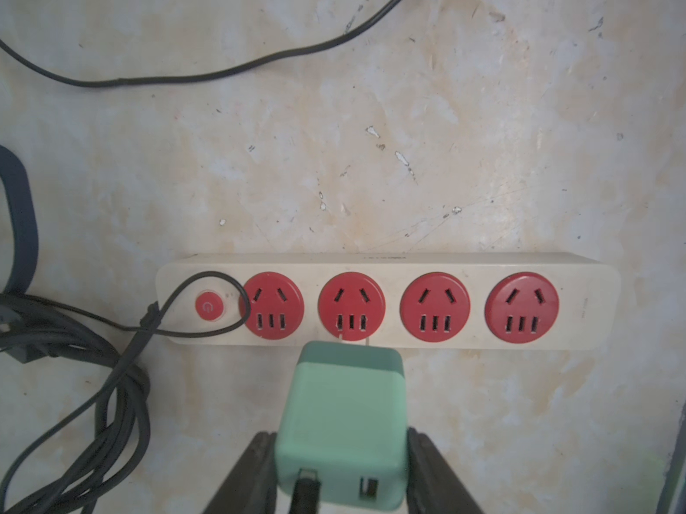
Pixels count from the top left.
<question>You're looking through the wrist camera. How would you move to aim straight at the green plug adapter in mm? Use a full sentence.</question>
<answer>To center the green plug adapter on the tool axis, the gripper moves 3 mm right and 13 mm up.</answer>
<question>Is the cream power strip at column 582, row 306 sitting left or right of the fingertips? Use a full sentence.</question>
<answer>To line up with the cream power strip, the gripper must shift right.</answer>
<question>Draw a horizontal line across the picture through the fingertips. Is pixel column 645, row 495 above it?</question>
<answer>No.</answer>
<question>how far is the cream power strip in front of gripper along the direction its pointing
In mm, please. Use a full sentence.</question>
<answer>Counting only the direction the gripper points, the cream power strip is ahead of the jaw tips by 67 mm.</answer>
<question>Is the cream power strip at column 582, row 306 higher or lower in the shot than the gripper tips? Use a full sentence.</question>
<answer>In the shot, the cream power strip at column 582, row 306 appears higher than the gripper tips.</answer>
